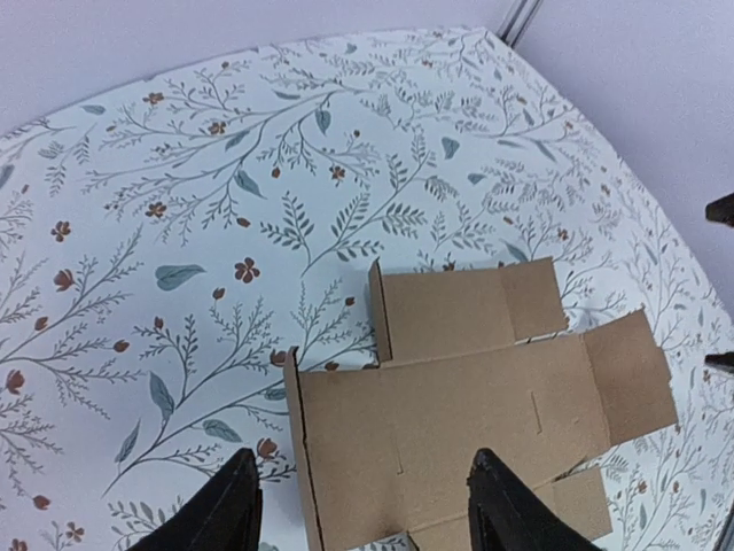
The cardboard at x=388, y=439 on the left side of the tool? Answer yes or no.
no

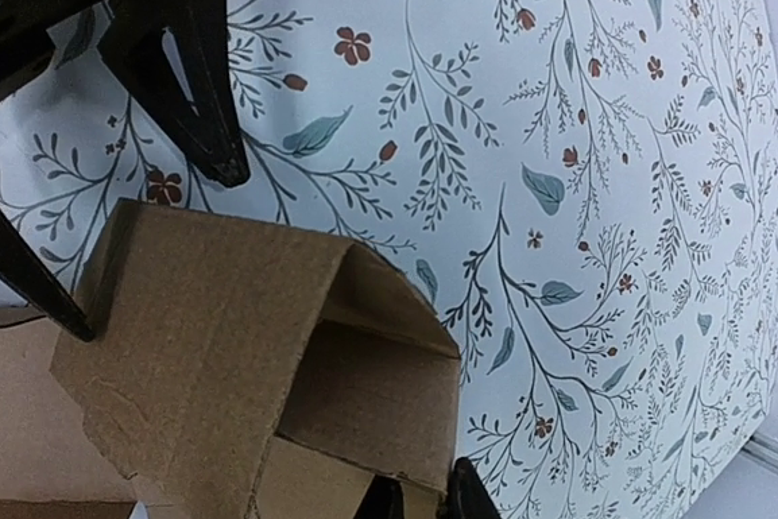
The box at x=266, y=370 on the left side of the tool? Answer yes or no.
yes

